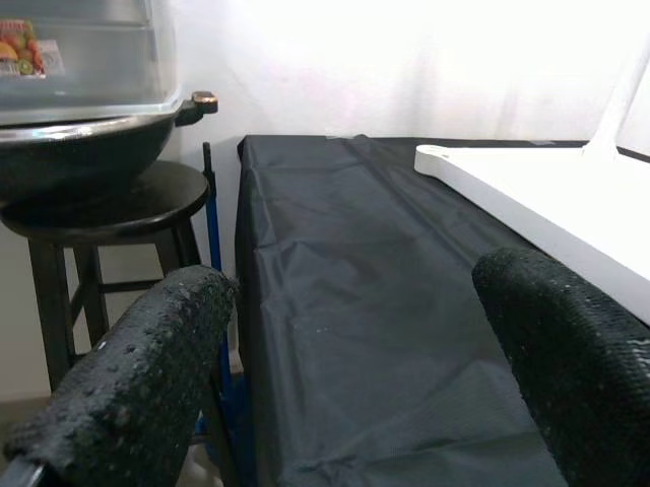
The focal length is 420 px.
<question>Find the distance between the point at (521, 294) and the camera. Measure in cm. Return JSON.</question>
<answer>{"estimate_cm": 8.4}</answer>
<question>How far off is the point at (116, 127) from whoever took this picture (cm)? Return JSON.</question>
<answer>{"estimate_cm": 44.1}</answer>
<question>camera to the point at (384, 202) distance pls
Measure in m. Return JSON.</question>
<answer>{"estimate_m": 0.498}</answer>
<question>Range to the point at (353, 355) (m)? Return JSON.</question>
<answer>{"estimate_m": 0.268}</answer>
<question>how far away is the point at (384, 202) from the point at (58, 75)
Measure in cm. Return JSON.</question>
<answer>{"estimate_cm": 38.0}</answer>
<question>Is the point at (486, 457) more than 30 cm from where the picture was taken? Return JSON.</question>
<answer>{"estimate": false}</answer>
